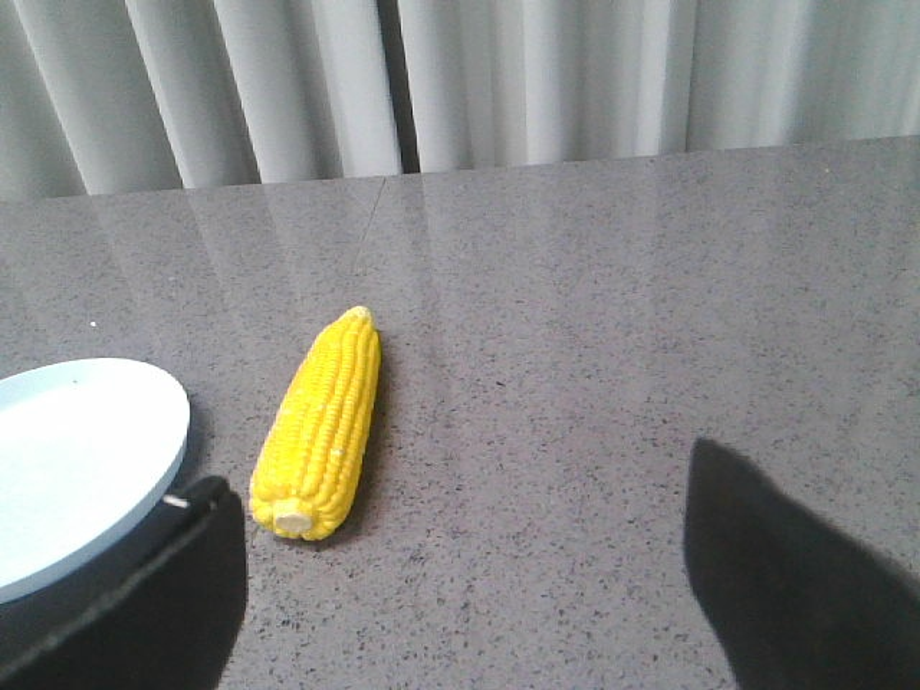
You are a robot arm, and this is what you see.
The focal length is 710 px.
1. Which is closer to your fingertips, the plate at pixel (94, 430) or the corn?
corn
